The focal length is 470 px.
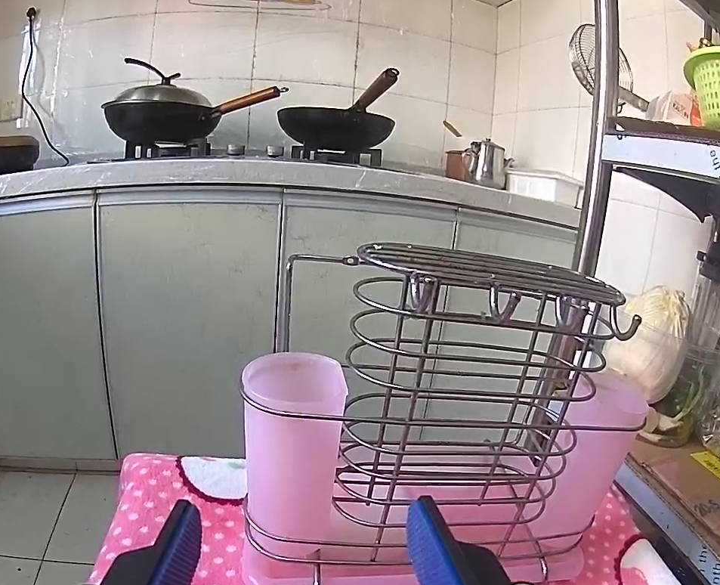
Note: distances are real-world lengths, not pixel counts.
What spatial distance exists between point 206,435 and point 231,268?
417 mm

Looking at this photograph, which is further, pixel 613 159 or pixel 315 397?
pixel 613 159

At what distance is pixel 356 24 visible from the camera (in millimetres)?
1406

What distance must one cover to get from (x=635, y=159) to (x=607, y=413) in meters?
0.410

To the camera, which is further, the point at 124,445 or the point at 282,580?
the point at 124,445

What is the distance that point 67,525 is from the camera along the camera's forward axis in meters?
0.805

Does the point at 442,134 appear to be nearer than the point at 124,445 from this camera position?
No

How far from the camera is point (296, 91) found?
55.93 inches

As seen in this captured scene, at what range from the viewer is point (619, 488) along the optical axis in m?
0.493

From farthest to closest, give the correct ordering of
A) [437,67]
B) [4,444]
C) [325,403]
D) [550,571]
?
[437,67]
[4,444]
[550,571]
[325,403]

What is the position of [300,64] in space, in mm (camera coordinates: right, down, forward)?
(-171, -761, 1400)

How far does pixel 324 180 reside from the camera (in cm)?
95.1

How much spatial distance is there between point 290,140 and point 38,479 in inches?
49.59

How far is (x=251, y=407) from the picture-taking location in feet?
0.774

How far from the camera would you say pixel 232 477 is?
38.7 cm

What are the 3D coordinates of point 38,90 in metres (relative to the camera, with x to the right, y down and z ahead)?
(-1.009, -0.742, 1.172)

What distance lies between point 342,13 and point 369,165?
2.154 ft

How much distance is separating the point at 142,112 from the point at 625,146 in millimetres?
1017

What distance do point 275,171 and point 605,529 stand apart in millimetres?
834

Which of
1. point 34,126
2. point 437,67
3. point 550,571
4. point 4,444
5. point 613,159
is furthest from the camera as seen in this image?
point 437,67

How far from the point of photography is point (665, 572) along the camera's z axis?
302 mm

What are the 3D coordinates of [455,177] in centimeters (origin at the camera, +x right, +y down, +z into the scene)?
(30.7, -37.2, 144.3)

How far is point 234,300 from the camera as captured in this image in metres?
0.976
